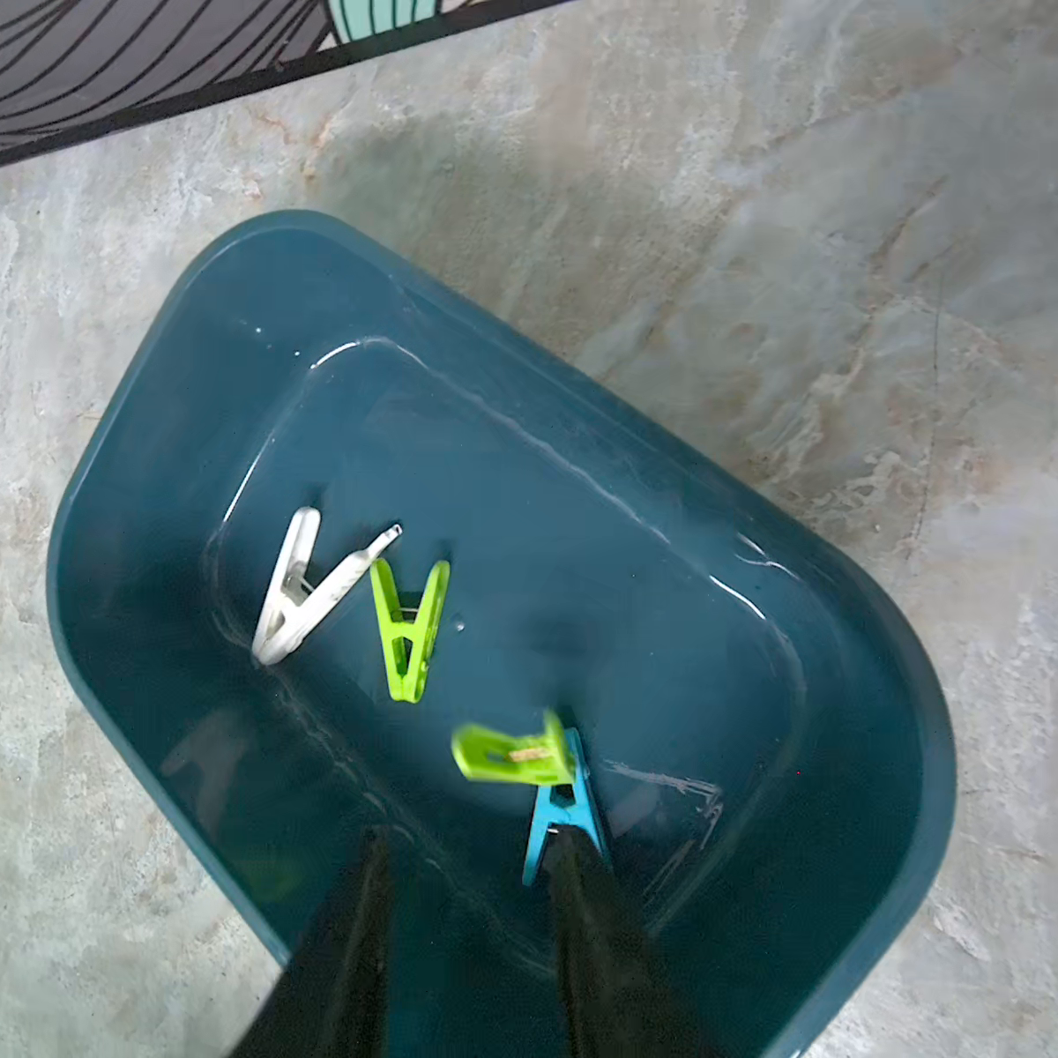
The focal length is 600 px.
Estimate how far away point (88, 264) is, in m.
0.295
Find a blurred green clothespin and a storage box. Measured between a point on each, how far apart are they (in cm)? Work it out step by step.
Blurred green clothespin: at (504, 756), depth: about 20.1 cm
Storage box: at (165, 413), depth: about 22.5 cm
Gap in the image plane: about 16.9 cm
Depth gap = 22.5 - 20.1 = 2.4 cm
Distance = sqrt(gap in the image plane^2 + depth gap^2) = sqrt(16.9^2 + 2.4^2) = 17.1 cm
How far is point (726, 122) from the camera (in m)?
0.197
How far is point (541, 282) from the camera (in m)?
0.214
